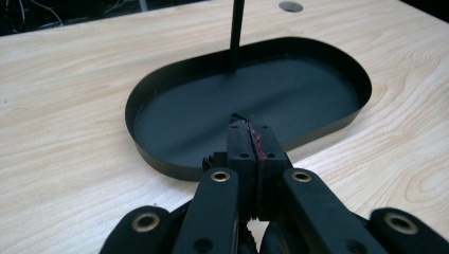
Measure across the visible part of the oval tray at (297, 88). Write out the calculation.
True size ≈ 30.0 cm
Edges: (133, 139), (358, 64)
Size in the image = √((358 - 133)² + (139 - 64)²) = 237 px
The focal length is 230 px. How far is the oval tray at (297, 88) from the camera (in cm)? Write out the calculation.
Distance from the camera = focal length × true size / size in the image = 230 × 30.0 / 237 = 29.1 cm
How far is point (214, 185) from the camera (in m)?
0.068
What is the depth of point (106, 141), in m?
0.243
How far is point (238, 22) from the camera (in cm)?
26.0
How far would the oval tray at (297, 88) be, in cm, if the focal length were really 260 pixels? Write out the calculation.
Distance from the camera = focal length × true size / size in the image = 260 × 30.0 / 237 = 32.9 cm
